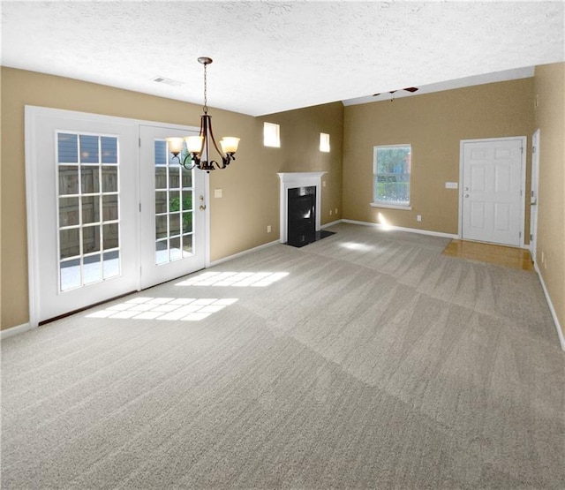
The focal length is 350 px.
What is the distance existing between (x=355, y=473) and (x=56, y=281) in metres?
3.19

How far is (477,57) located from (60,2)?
2990 millimetres

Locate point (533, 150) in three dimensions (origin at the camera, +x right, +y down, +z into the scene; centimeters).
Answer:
(414, -156, 568)

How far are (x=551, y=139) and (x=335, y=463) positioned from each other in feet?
13.6

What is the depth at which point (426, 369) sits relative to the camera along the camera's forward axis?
2516mm

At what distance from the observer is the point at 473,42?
8.25 ft

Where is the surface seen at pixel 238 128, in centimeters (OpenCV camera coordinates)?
(-69, -185, 549)

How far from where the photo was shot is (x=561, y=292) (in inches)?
121

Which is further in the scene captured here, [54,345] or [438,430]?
[54,345]

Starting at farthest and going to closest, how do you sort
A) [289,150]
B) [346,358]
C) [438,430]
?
[289,150], [346,358], [438,430]

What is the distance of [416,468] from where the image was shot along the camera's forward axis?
1664 millimetres

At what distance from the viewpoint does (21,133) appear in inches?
119

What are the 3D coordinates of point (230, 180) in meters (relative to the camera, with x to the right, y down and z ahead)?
(-0.81, -1.01, 5.43)

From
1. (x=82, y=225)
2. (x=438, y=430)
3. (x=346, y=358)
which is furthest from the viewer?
(x=82, y=225)

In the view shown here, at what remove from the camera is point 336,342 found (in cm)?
295

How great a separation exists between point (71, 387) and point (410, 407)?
222cm

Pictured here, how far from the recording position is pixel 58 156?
3.30 metres

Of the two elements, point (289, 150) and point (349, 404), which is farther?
point (289, 150)

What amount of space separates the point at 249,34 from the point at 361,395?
2.52m

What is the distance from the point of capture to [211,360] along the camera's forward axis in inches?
105

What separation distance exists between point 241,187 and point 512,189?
5.00 m

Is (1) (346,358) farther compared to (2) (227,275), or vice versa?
(2) (227,275)

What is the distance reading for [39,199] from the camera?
3.19 metres
